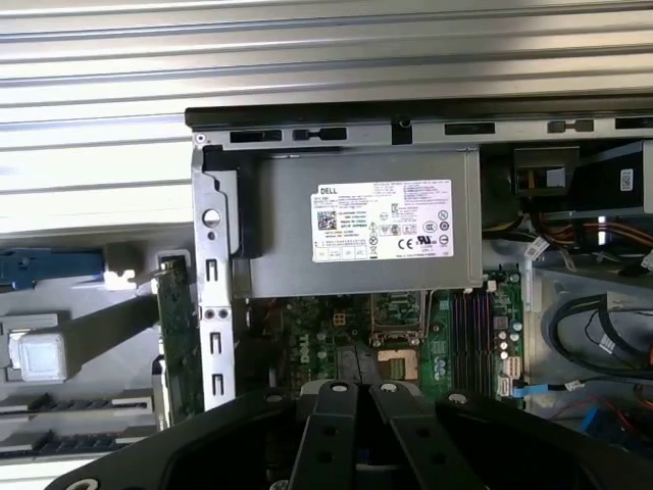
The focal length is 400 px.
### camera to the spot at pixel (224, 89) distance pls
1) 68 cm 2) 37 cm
2

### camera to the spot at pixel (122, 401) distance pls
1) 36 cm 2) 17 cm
1

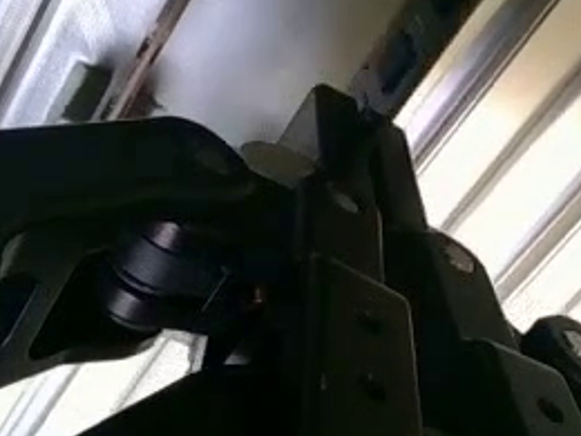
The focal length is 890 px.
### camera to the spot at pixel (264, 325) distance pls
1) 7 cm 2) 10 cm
2

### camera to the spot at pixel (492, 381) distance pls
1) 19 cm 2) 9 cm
2

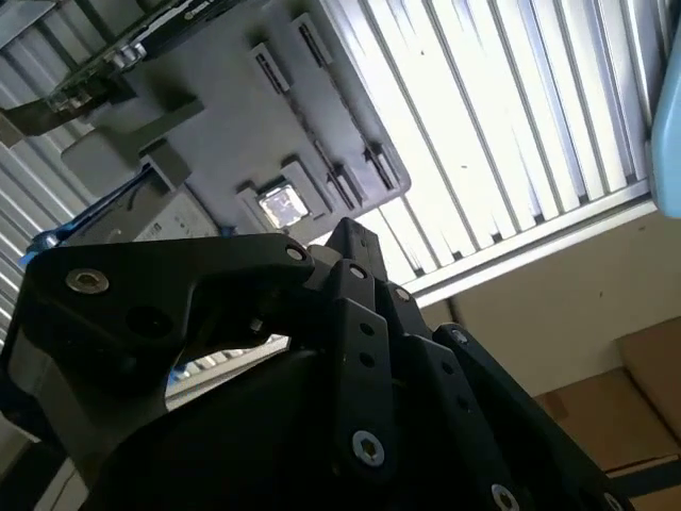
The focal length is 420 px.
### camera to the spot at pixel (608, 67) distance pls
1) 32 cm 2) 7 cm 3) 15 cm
1

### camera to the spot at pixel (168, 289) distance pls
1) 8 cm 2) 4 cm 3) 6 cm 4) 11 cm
1

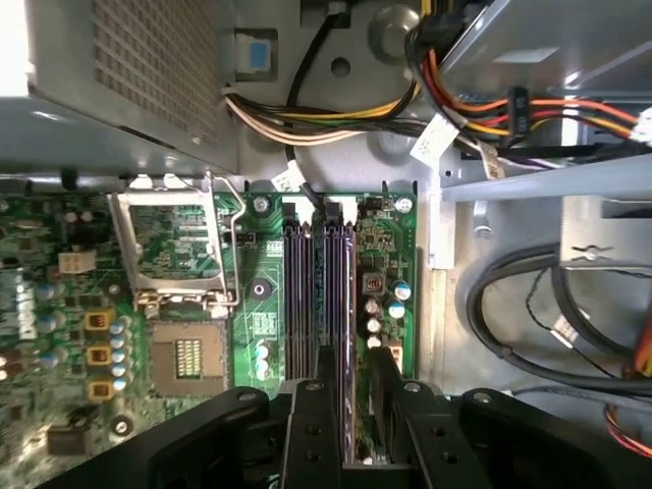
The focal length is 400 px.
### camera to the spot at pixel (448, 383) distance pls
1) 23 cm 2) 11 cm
1

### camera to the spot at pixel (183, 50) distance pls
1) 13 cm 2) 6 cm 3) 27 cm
1

